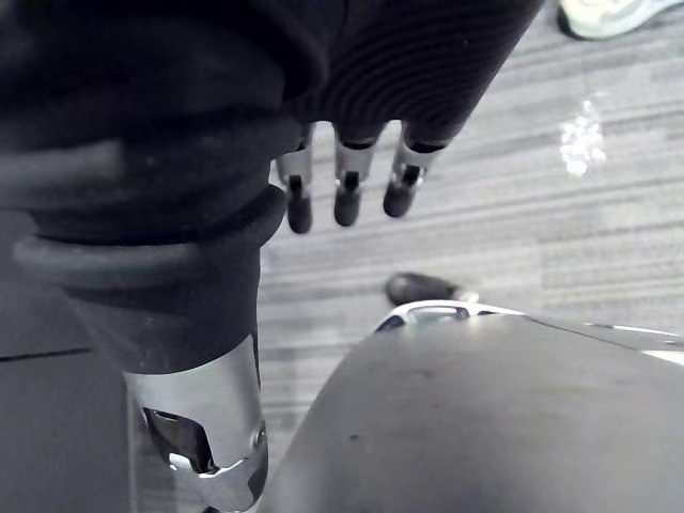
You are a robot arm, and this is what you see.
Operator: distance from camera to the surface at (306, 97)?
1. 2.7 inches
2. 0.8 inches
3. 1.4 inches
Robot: 1.
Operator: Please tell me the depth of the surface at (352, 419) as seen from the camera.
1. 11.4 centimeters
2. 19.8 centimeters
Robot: 1.
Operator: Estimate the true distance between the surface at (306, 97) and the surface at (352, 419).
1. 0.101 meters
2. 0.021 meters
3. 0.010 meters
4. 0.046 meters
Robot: 1.
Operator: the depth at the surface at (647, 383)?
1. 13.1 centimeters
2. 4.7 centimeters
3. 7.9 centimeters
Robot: 1.
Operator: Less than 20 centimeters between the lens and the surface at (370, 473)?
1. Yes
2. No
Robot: 1.
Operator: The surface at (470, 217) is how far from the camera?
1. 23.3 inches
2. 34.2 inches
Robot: 1.
